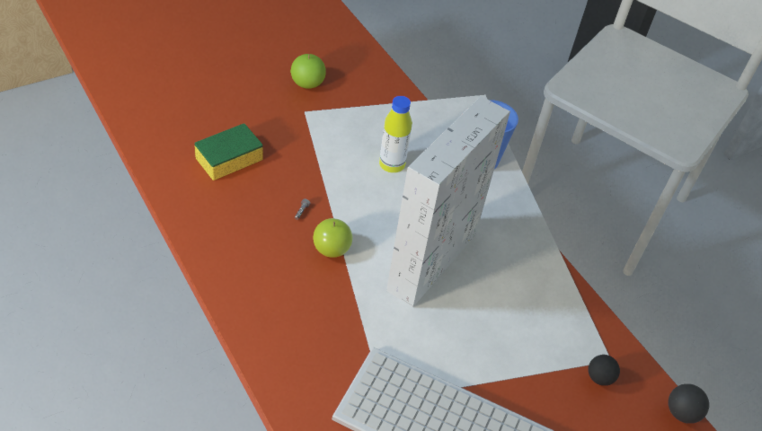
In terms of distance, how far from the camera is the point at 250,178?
1.511 metres

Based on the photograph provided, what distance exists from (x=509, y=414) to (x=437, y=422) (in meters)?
0.108

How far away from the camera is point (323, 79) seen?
167.2cm

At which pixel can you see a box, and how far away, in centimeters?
(445, 199), 120.9 centimeters

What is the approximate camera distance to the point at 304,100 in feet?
5.432

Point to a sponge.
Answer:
(228, 151)

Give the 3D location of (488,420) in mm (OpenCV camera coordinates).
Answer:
(152, 290, 1231)

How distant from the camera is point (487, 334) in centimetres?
134.4

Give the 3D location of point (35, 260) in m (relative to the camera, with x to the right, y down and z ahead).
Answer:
(-0.926, 0.122, 2.334)

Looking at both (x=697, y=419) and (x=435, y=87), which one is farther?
(x=435, y=87)

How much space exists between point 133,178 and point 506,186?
65.3 centimetres

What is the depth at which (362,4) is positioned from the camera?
3232 mm

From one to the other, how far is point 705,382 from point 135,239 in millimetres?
1584

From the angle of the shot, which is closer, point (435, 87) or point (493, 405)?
point (493, 405)

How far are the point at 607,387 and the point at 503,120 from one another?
42.9 centimetres

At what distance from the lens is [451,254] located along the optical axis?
1399 millimetres

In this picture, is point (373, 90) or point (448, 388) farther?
point (373, 90)

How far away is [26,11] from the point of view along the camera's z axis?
259.1 cm

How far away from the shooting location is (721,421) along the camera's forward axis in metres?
2.214
